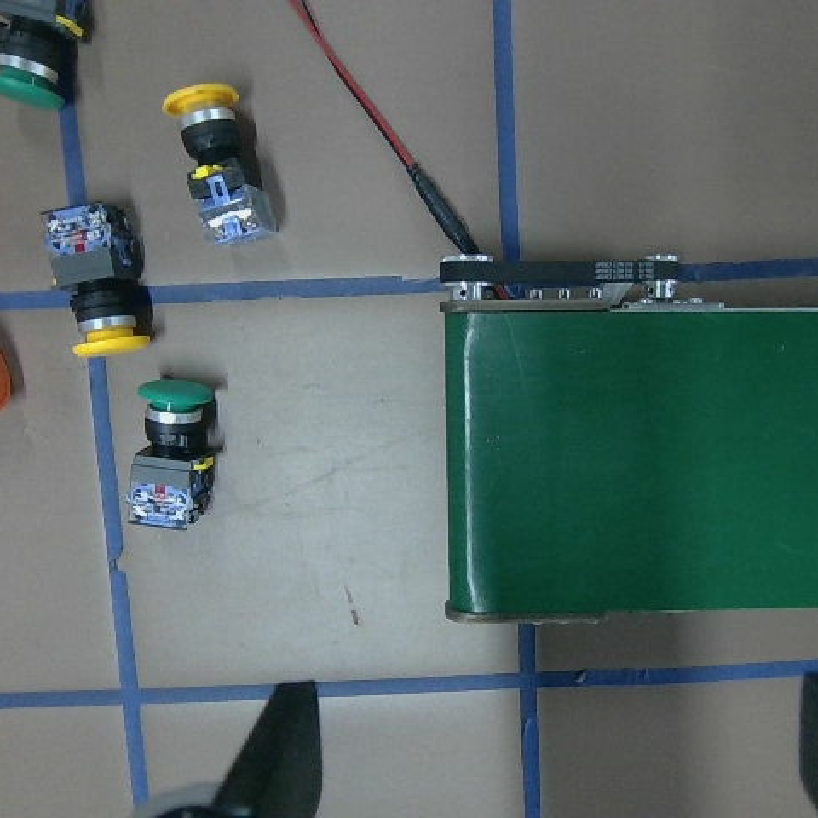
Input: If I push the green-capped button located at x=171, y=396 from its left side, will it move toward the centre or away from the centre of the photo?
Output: Toward the centre
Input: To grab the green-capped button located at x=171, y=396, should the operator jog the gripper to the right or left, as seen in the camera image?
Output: Left
